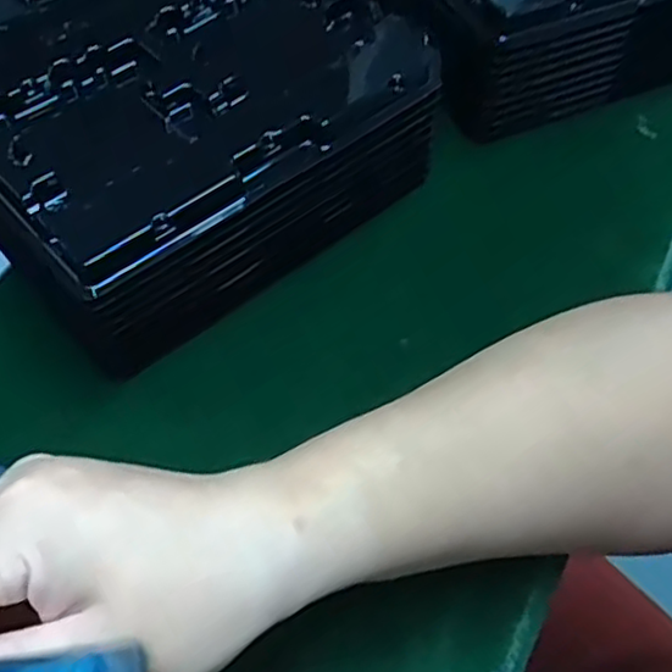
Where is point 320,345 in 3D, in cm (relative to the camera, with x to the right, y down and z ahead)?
(-0.8, 0.5, 39.5)

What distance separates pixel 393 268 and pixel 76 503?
0.256 meters

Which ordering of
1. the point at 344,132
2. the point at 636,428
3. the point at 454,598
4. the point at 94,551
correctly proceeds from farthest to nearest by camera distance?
1. the point at 344,132
2. the point at 454,598
3. the point at 636,428
4. the point at 94,551

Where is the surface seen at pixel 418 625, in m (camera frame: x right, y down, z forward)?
(0.031, 0.110, 0.310)

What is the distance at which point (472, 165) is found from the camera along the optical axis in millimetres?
425

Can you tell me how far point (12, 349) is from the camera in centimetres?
37.9

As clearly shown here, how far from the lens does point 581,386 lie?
0.272 metres

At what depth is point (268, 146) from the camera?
0.359 metres

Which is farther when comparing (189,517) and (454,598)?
(454,598)

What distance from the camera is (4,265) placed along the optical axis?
40.4 centimetres

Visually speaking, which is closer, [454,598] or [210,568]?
[210,568]

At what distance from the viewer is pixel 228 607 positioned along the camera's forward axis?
195 millimetres

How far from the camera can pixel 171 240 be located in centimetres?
33.2

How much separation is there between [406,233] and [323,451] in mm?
211

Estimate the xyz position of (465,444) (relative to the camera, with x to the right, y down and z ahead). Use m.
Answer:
(0.039, 0.033, 0.250)

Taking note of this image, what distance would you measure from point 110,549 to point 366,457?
0.264ft

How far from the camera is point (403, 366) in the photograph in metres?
0.395

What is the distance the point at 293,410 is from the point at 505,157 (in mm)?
175

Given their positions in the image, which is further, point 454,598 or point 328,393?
point 328,393

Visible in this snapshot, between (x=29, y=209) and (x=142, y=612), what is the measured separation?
0.209 metres

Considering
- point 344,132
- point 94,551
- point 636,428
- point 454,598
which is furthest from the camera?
point 344,132

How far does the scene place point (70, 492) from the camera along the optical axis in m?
0.194
